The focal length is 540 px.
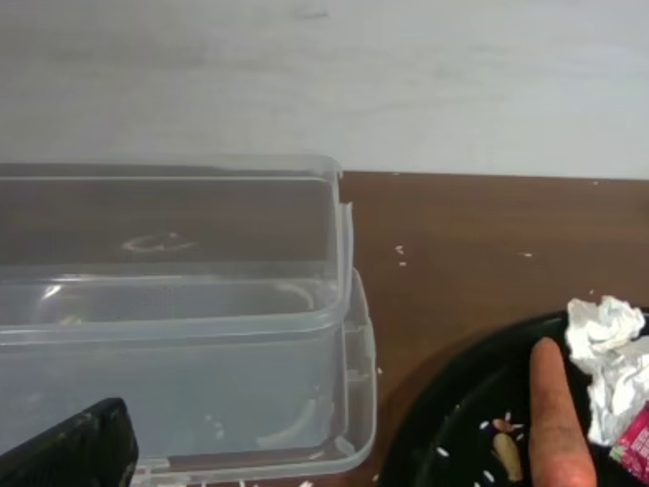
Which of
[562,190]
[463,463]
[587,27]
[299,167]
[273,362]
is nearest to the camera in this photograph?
[273,362]

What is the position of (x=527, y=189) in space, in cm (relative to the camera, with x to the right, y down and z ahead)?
(23.2, -6.2, 58.7)

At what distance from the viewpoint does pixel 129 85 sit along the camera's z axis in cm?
60.8

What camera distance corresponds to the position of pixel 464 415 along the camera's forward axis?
307 mm

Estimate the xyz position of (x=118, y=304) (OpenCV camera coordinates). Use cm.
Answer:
(-14.6, 4.4, 40.9)

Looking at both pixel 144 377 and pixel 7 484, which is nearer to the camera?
pixel 7 484

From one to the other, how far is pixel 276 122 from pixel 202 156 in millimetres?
97

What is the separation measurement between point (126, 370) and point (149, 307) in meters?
0.164

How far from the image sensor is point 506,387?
12.75 inches

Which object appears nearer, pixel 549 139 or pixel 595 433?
pixel 595 433

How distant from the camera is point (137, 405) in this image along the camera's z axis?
26.2 centimetres

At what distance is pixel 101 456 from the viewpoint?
0.092m

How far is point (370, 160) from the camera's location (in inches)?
24.70

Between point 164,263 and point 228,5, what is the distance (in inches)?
11.12

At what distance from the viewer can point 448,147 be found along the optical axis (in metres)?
0.611

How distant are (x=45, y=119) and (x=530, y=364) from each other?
57.6 cm

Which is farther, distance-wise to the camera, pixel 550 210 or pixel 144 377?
pixel 550 210

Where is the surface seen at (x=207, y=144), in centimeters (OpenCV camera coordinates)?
(-13.1, -11.3, 63.4)

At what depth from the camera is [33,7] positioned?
22.66 inches

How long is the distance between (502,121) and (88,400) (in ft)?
1.639

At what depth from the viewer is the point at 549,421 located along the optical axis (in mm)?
272

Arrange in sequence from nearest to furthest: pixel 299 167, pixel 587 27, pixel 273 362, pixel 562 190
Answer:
pixel 273 362 → pixel 299 167 → pixel 587 27 → pixel 562 190

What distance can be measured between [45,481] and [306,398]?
19.3 centimetres
